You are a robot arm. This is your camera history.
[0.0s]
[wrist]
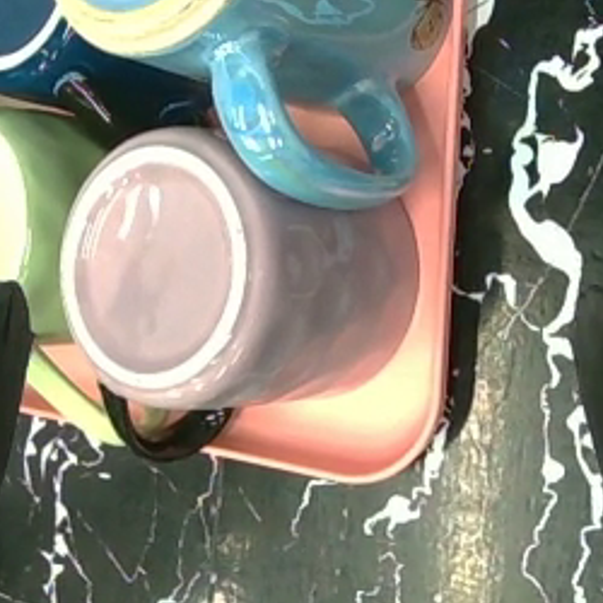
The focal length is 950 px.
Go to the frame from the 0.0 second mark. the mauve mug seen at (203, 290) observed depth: 10.3 in
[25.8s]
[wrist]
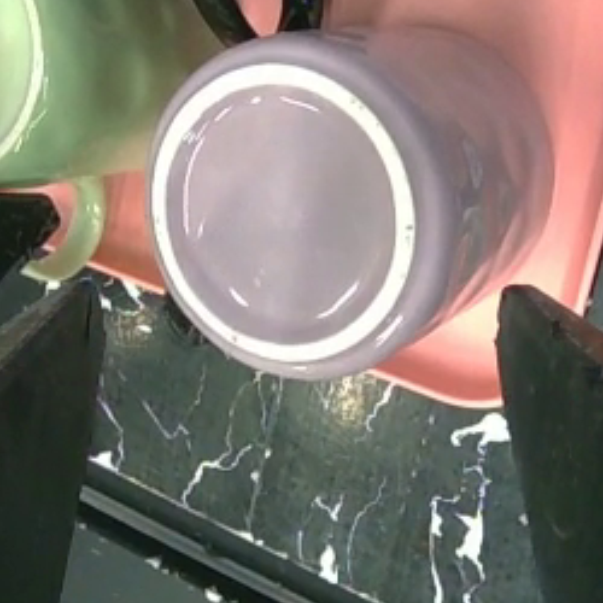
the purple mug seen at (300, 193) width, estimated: 3.1 in
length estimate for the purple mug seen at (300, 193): 4.4 in
